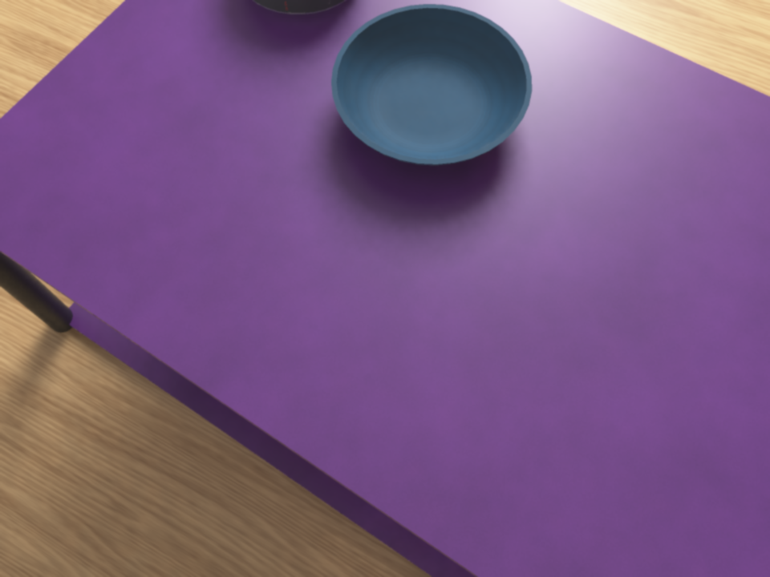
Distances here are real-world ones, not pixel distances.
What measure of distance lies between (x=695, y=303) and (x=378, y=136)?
0.19 meters

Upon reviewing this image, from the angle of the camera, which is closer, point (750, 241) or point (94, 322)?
point (750, 241)

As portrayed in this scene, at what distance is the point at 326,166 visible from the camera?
0.40 meters

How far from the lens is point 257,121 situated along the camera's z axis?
1.366 feet

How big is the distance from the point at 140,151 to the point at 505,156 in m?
0.20

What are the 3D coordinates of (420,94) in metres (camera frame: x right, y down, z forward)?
(0.020, -0.111, 0.417)

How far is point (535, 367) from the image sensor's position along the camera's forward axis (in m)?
0.35

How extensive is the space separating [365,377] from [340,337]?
24mm

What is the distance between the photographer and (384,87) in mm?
420

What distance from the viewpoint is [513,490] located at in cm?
33.1

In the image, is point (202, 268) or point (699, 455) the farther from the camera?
point (202, 268)

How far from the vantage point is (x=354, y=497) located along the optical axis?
508mm

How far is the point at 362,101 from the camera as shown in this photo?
41.1 cm

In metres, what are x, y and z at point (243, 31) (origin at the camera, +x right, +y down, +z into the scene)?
(-0.086, -0.157, 0.444)

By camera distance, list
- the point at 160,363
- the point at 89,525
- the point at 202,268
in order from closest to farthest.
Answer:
the point at 202,268, the point at 89,525, the point at 160,363

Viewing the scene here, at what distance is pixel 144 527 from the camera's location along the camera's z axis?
508 mm

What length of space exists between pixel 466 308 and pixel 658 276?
101 mm
